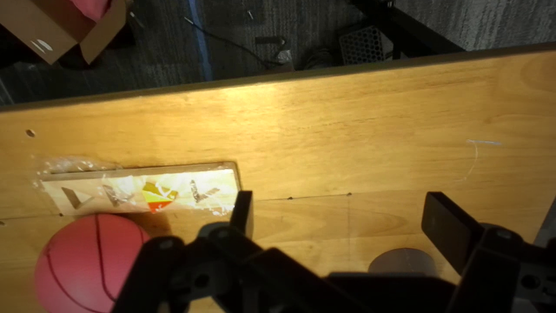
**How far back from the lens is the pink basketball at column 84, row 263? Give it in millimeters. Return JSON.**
{"estimate_mm": 317}

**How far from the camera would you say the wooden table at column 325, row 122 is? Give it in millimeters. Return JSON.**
{"estimate_mm": 315}

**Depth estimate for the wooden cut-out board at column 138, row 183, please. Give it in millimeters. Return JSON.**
{"estimate_mm": 348}

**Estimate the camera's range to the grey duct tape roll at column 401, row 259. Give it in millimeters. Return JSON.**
{"estimate_mm": 410}

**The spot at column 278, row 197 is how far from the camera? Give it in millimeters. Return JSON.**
{"estimate_mm": 375}

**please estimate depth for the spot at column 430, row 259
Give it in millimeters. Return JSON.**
{"estimate_mm": 419}

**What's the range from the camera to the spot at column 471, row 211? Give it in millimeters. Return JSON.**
{"estimate_mm": 376}

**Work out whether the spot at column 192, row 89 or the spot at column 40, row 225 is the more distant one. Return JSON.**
{"estimate": "spot at column 40, row 225"}

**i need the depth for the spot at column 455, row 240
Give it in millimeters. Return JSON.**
{"estimate_mm": 132}

